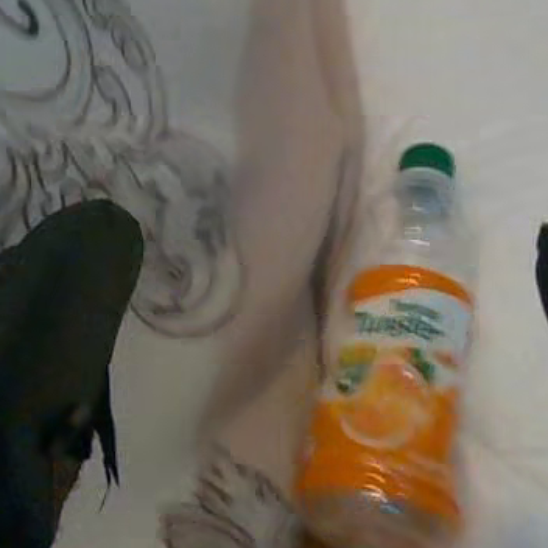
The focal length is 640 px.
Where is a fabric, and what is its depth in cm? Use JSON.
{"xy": [47, 11], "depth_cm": 19.3}
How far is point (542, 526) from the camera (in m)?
0.217
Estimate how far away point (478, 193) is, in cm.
32.6
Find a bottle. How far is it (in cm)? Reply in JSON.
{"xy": [375, 481], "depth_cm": 21.0}
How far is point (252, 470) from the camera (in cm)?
21.4
